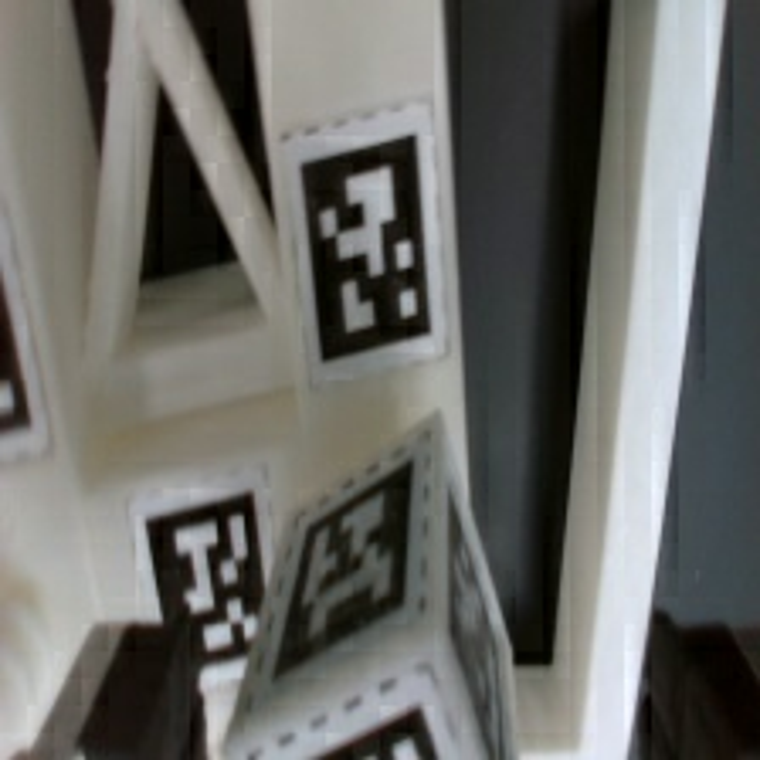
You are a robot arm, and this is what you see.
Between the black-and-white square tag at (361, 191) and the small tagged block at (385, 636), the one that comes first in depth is the small tagged block.
